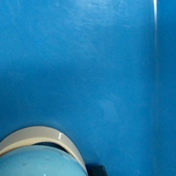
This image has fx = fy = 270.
depth of pixel [2, 108] - 14.5 cm
Euclidean pixel [120, 94]–pixel [93, 18] - 4.3 cm
point-to-point distance pixel [163, 1]–pixel [20, 67] - 8.0 cm
pixel [163, 1] distance from viewpoint - 13.8 cm
